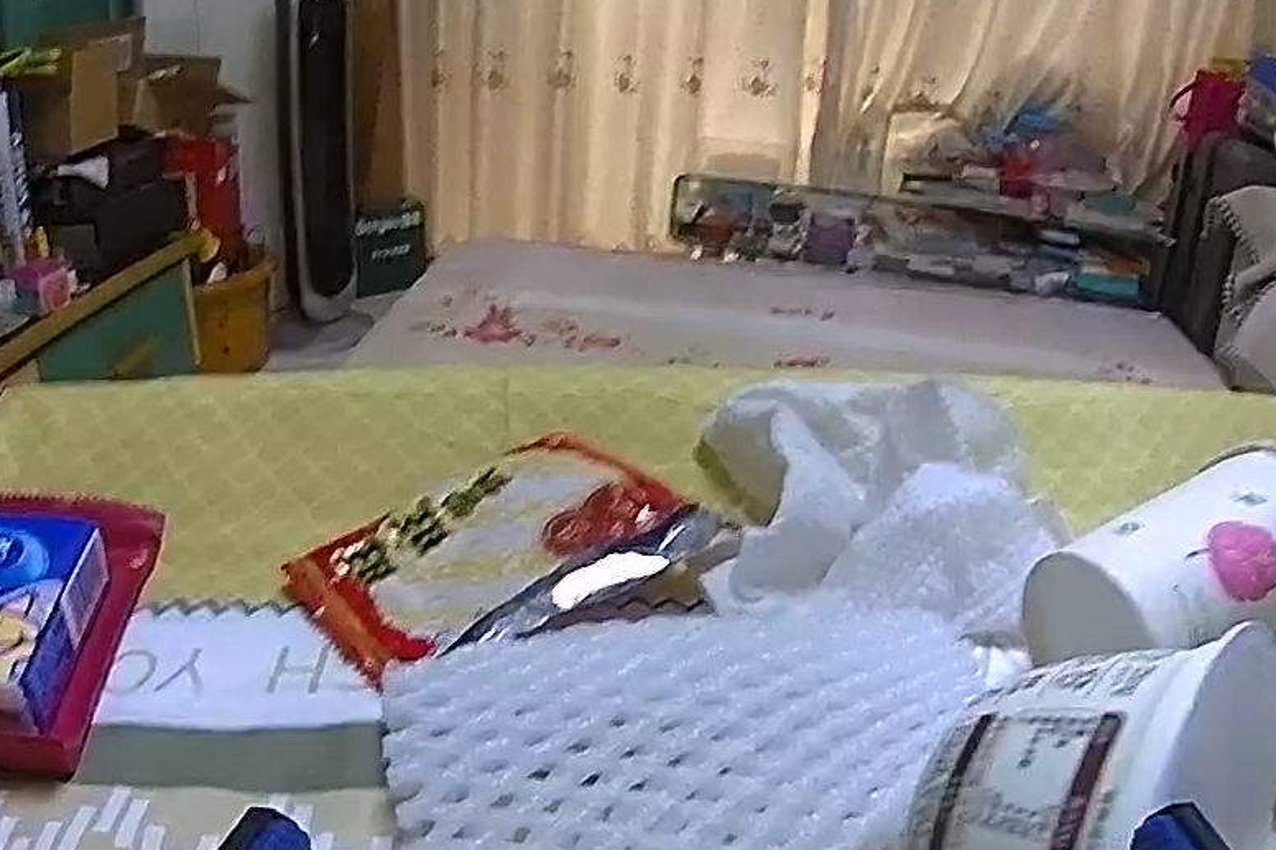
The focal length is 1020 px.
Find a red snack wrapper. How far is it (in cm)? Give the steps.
Location: (392, 587)
Endpoints: (319, 627), (637, 468)
Apparent size = √((637 - 319)² + (627 - 468)²) = 356 px
True size ≈ 10.3 cm
Distance = focal length × true size / apparent size = 1020 × 10.3 / 356 = 29.5 cm
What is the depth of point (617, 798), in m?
0.20
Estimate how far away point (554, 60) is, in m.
2.46
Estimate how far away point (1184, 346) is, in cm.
213.5
